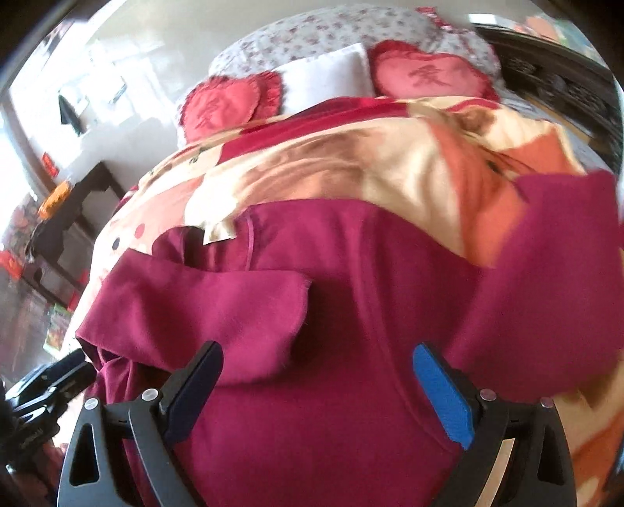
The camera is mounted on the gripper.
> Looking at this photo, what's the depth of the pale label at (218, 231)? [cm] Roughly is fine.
roughly 23 centimetres
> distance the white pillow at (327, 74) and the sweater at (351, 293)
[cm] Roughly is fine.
roughly 71 centimetres
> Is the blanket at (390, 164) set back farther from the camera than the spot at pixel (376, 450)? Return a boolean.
true
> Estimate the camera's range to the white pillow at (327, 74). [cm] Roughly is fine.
roughly 52 centimetres
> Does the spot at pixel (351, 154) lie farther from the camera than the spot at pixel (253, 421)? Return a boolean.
true
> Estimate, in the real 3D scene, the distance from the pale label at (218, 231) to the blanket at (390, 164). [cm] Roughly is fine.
roughly 19 centimetres
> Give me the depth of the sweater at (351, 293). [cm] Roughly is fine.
roughly 16 centimetres
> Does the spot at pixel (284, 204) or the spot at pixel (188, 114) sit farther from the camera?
the spot at pixel (188, 114)
